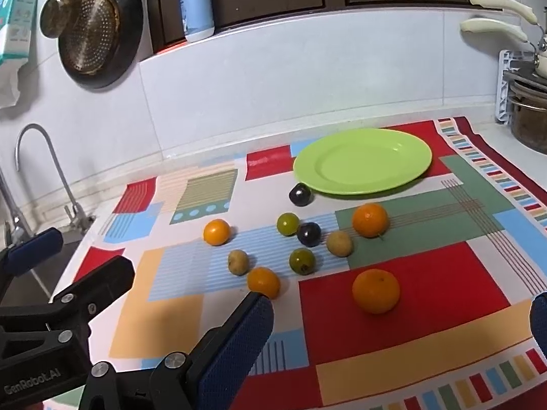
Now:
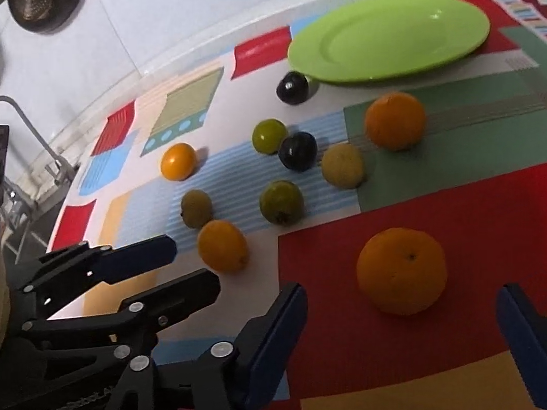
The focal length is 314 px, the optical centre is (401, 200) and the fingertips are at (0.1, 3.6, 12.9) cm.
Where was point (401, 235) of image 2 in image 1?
[376, 271]
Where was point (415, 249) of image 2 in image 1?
[383, 276]
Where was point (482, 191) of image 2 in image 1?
[420, 258]
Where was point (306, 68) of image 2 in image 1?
[307, 181]
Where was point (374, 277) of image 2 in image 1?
[363, 290]
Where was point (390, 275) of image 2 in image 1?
[371, 289]
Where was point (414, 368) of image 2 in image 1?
[383, 343]
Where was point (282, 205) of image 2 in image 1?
[305, 261]
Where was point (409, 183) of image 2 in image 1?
[378, 254]
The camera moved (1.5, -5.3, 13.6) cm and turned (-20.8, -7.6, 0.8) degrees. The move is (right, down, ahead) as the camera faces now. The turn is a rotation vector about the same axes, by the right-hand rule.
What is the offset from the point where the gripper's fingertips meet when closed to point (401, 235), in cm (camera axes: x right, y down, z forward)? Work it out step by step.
In image 1: (376, 271)
Lens distortion: small
With the camera's turn undone = (376, 271) rotated by (20.8, 7.6, -0.8) degrees = (418, 155)
Shift in y = 155 - 235 = -80 px
Pixels from centre = 155 - 200 = -45 px
Depth = (focal length × move down - pixels from centre × move ahead) / shift = (314 × (-5.3) - (-45) × 13.6) / (-80) = (-1664.2 - (-612)) / (-80) = -1052.2 / (-80) = 13.2 cm
Right of the camera = (x - centre x) × depth / focal length = (401 - 401) × 13.2 / 314 = 0.0 cm
Down from the camera = (y - centre y) × depth / focal length = (235 - 200) × 13.2 / 314 = 1.5 cm
From the fingertips = (right, down, depth) - fingertips = (0.0, 1.5, 13.2) - (0.1, 3.6, 12.9) = (-0.1, -2.1, 0.3) cm
Between the fingers? no
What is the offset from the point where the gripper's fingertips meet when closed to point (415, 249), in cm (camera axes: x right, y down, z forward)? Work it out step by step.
In image 1: (383, 276)
Lens distortion: small
With the camera's turn undone = (383, 276) rotated by (20.8, 7.6, -0.8) degrees = (425, 160)
Shift in y = 160 - 249 = -89 px
Pixels from centre = 160 - 200 = -40 px
Depth = (focal length × move down - pixels from centre × move ahead) / shift = (314 × (-5.3) - (-40) × 13.6) / (-89) = (-1664.2 - (-544)) / (-89) = -1120.2 / (-89) = 12.6 cm
Right of the camera = (x - centre x) × depth / focal length = (415 - 401) × 12.6 / 314 = 0.6 cm
Down from the camera = (y - centre y) × depth / focal length = (249 - 200) × 12.6 / 314 = 2.0 cm
From the fingertips = (right, down, depth) - fingertips = (0.6, 2.0, 12.6) - (0.1, 3.6, 12.9) = (0.5, -1.6, -0.3) cm
Between the fingers? maybe
